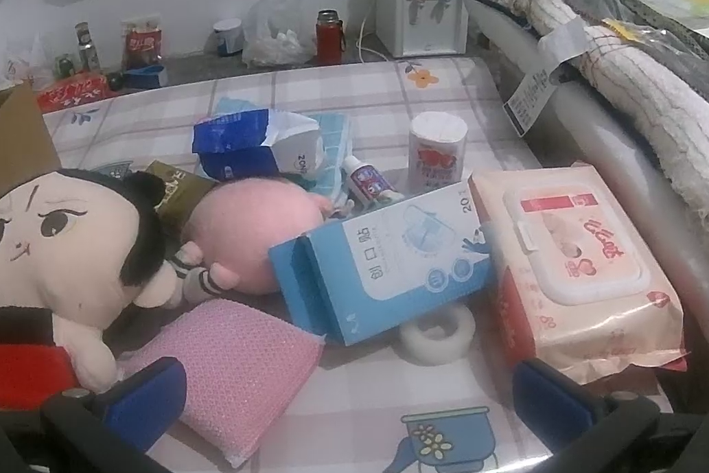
Question: From the viewpoint of someone looking back toward the camera, is the plush doll on their left or right?
Answer: right

Question: Of the two sideways gaps around the pink sponge, is the gap to the left border the smaller one?
Answer: yes

Question: If an object sitting exactly at the photo's centre swapped places with the blue bag @ x=245, y=139, which way would that object move, right or left?
Answer: left

Question: If a pointer moved straight across the picture from left to right, would it pass the pink plush before the white canister?
Answer: yes

Question: Would it be wrong to say the part of the blue bag @ x=245, y=139 is in the left half of the picture?
Answer: no

Question: If the items were listed from top to bottom as they appear in the image, would the pink sponge come before the plush doll?
Answer: no

